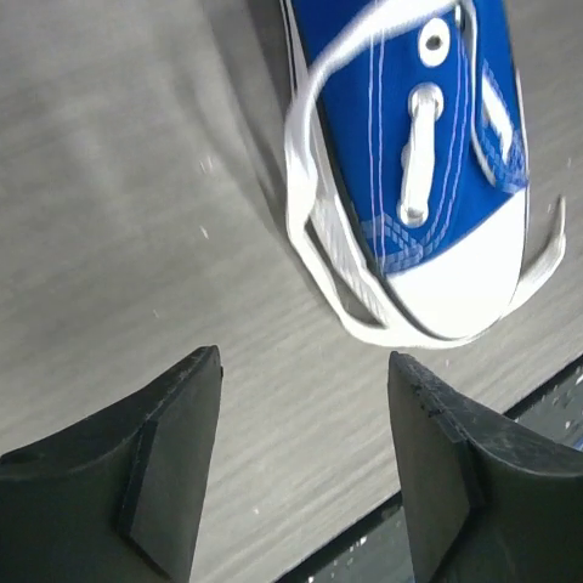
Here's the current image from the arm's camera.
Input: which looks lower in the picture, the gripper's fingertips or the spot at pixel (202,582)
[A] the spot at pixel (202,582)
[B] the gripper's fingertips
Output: A
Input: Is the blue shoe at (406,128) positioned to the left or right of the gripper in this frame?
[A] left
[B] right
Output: B
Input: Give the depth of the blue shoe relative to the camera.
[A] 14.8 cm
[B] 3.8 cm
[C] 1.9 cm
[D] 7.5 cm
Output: A
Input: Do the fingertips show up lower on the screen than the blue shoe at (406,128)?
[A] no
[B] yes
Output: B
